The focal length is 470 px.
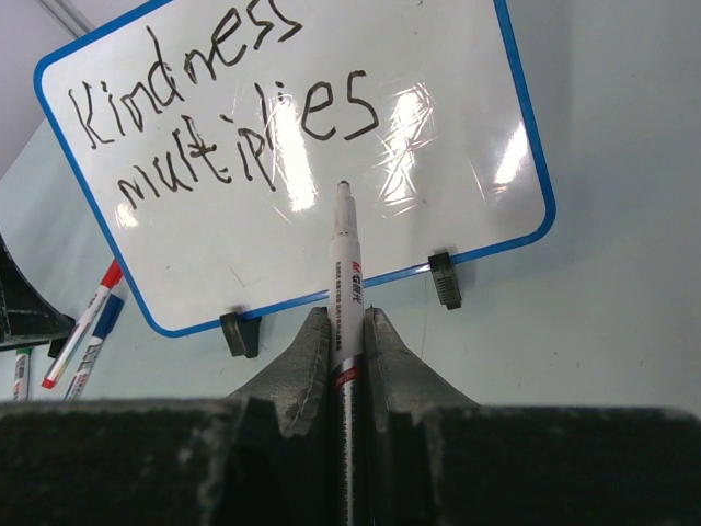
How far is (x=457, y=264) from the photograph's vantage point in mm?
315

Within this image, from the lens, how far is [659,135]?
0.302m

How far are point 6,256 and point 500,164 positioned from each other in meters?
0.383

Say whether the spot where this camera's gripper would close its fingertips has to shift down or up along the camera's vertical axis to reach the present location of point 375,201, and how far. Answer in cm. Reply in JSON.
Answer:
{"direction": "up", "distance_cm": 5.6}

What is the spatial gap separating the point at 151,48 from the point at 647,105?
327 mm

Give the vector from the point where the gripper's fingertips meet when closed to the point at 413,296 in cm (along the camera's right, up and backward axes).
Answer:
(4.2, -0.5, -16.7)

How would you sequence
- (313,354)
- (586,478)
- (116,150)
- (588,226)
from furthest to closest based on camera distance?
(116,150)
(588,226)
(313,354)
(586,478)

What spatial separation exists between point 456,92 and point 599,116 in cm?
13.2

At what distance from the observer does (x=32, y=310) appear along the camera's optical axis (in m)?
0.394

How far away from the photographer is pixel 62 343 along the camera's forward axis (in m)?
0.429

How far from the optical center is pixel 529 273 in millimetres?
292

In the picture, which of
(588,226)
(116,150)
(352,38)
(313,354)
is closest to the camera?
(313,354)

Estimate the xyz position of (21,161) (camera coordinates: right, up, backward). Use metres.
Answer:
(-0.478, 0.147, -0.679)

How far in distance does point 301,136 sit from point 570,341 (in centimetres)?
19.7

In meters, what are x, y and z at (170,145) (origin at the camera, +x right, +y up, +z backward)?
(-0.118, 0.077, -0.309)

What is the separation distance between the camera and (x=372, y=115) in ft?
0.908

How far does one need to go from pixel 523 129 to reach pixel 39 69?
12.24 inches

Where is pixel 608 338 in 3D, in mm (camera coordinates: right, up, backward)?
(141, -41, -256)

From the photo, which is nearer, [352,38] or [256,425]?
[256,425]

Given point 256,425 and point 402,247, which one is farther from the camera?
point 402,247

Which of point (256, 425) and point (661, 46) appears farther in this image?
point (661, 46)

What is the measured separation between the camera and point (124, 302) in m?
0.431

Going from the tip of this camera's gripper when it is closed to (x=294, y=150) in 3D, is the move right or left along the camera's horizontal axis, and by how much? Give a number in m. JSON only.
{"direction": "left", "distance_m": 0.035}

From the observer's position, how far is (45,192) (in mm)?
600

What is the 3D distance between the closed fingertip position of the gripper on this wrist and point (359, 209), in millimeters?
156

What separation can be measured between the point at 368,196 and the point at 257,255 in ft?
0.286

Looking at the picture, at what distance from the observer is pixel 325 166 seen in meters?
0.292
